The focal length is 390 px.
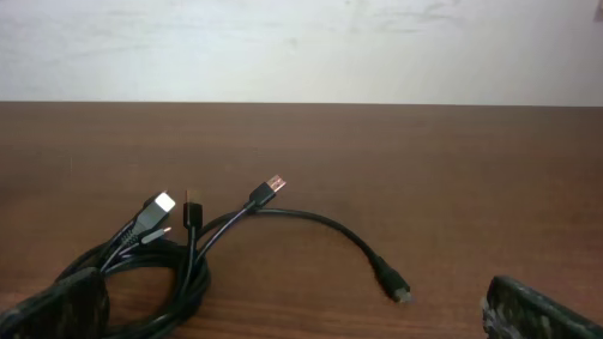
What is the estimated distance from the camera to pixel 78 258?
1.095ft

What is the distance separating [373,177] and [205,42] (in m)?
0.341

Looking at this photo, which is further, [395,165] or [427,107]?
[427,107]

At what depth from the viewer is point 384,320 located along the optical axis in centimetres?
28.3

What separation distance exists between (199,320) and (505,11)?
53.7 centimetres

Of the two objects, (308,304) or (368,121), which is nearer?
(308,304)

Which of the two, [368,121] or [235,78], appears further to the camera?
[235,78]

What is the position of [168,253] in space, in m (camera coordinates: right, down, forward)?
(-0.113, 0.071, 0.332)

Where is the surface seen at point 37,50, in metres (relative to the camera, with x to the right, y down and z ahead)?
(-0.434, -0.195, 0.625)

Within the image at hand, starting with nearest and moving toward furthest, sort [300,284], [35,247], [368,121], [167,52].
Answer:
[300,284] → [35,247] → [368,121] → [167,52]

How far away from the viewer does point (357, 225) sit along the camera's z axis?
1.218 feet

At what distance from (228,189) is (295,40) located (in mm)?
270

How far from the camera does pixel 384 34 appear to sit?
1.826 feet

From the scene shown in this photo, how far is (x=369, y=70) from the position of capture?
0.586 meters

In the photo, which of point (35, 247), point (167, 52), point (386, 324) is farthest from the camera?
point (167, 52)

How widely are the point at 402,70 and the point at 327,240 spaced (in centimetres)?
33.6

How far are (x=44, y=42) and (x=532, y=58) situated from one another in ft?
2.472

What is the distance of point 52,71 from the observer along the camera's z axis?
642 millimetres

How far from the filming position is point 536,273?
315 millimetres

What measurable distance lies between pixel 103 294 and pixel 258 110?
52.8cm

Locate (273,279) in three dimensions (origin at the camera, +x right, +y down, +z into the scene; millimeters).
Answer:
(-22, 89, 318)

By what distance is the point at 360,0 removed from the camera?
536mm

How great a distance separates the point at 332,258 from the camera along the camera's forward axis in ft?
1.106
